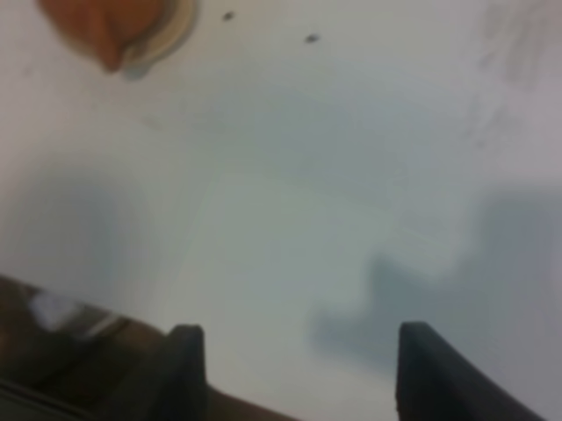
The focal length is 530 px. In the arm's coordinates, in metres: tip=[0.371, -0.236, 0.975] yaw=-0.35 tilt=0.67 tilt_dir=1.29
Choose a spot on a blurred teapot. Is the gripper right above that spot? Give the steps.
Blurred teapot: pixel (105, 22)
Going straight down, the gripper lands at: (293, 353)
Offset right in the image ≈ -0.119 m
Offset up in the image ≈ 0.207 m
Image right, in the arm's axes = (cos(yaw), sin(yaw)) = (cos(-0.35), sin(-0.35)) = (0.939, -0.343)
Image up, in the arm's axes = (-sin(yaw), cos(yaw)) = (0.343, 0.939)
Move = offset right × image right + offset up × image up = -0.119 × (0.939, -0.343) + 0.207 × (0.343, 0.939) = (-0.041, 0.235) m
Goal = tip + move = (0.371, -0.236) + (-0.041, 0.235) = (0.330, -0.001) m
Distance to move = √((-0.041)² + 0.235²) = 0.239 m
Lined up (within 0.02 m)? 0.239 ≥ 0.02, so no
